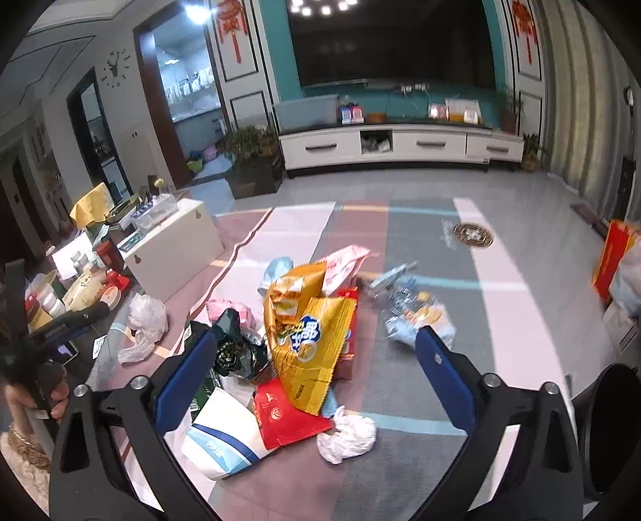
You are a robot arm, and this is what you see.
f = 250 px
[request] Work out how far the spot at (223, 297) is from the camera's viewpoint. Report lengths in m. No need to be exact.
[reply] 0.38 m
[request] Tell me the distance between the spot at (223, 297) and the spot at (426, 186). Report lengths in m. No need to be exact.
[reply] 1.51 m
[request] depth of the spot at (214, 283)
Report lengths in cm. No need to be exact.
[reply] 40 cm
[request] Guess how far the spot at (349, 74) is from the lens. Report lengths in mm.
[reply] 1516 mm
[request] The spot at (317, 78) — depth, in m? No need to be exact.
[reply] 1.57 m
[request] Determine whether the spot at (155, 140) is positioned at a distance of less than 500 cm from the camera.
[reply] yes
